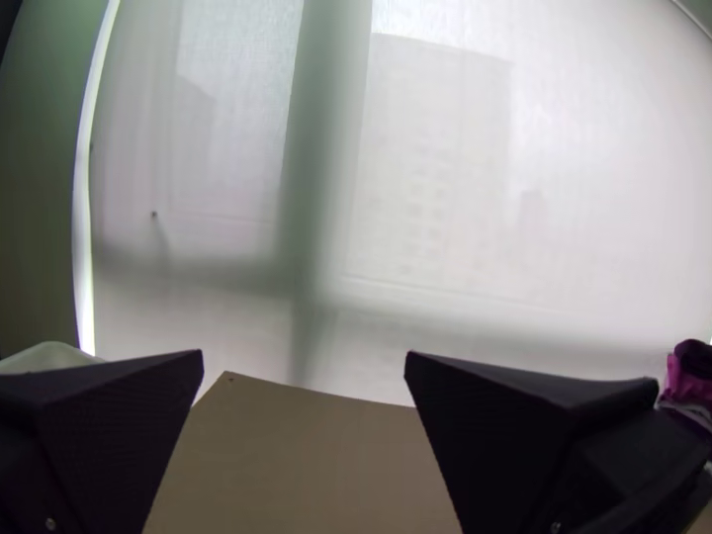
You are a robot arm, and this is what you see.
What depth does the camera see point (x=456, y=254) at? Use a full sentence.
Point (x=456, y=254) appears at a camera distance of 62 cm.
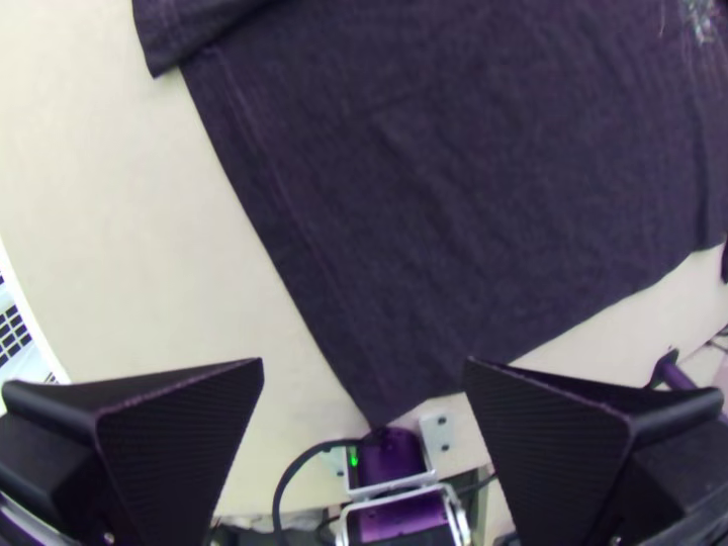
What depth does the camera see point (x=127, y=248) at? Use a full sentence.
Point (x=127, y=248) appears at a camera distance of 19 cm.
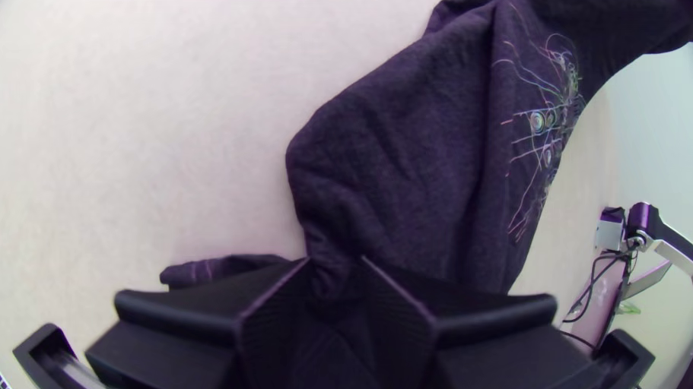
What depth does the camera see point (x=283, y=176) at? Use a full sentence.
Point (x=283, y=176) appears at a camera distance of 12 cm.
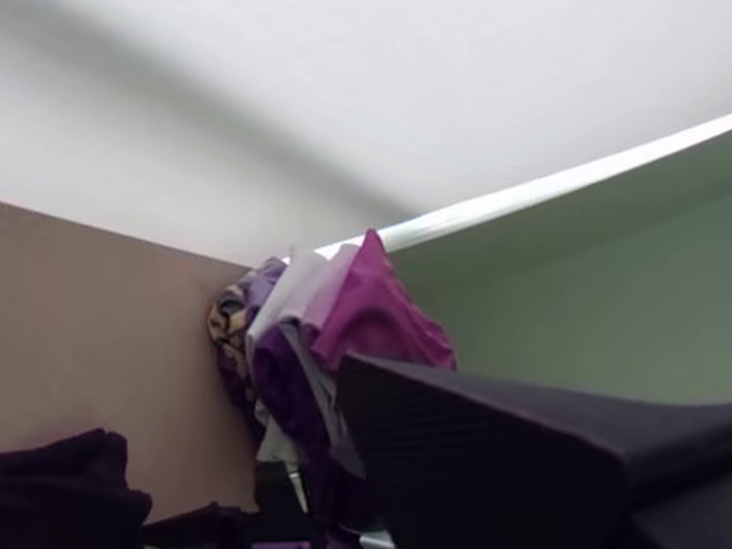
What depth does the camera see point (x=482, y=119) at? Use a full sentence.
Point (x=482, y=119) appears at a camera distance of 75 cm.
